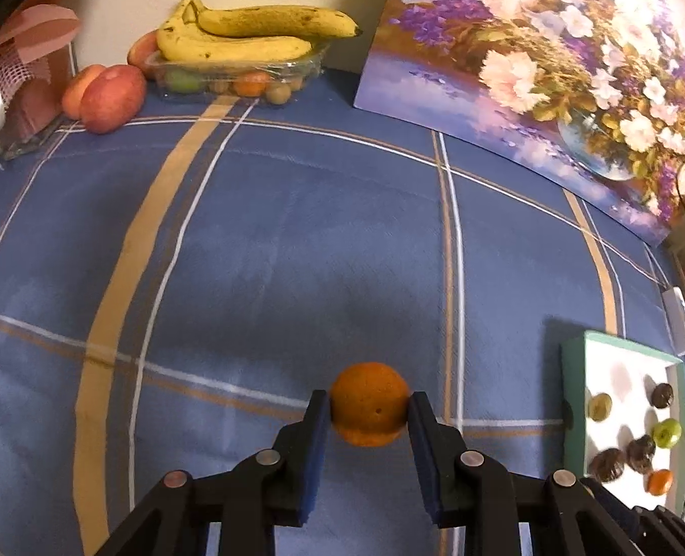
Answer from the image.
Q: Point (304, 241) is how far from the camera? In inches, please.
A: 8.2 in.
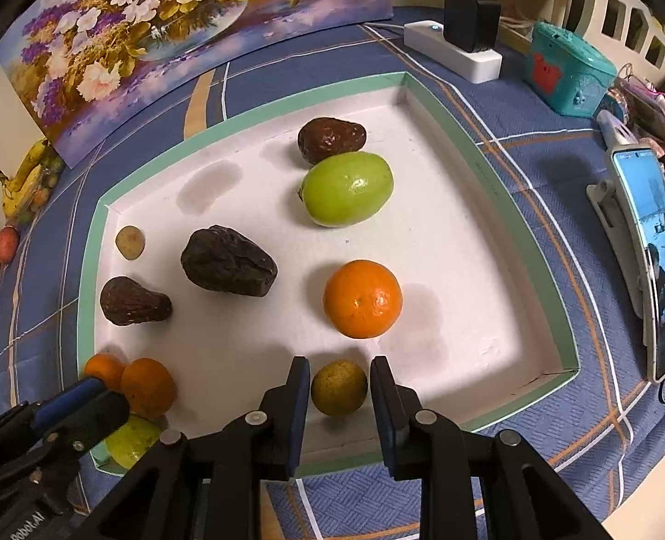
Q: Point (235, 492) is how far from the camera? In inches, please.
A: 1.8 in.
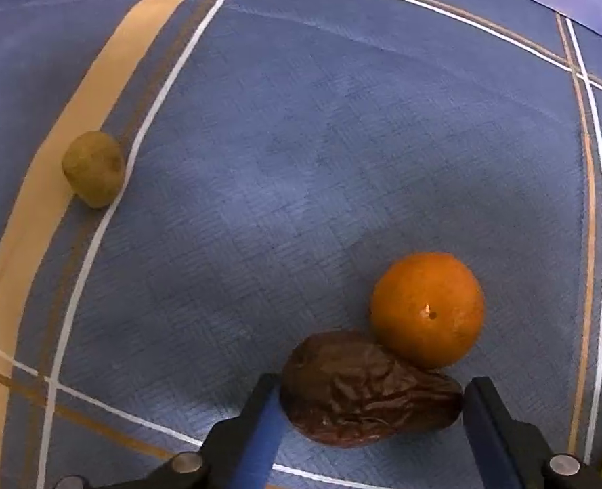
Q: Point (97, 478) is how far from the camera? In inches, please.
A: 4.3 in.
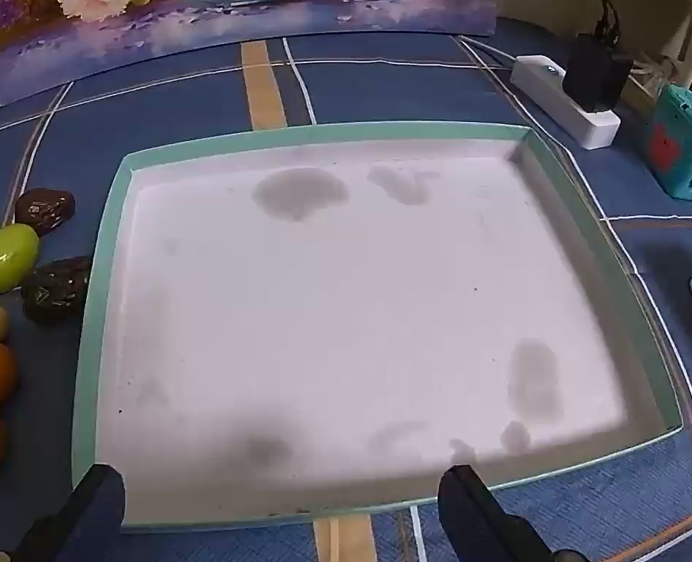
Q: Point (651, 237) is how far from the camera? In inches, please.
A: 11.6 in.
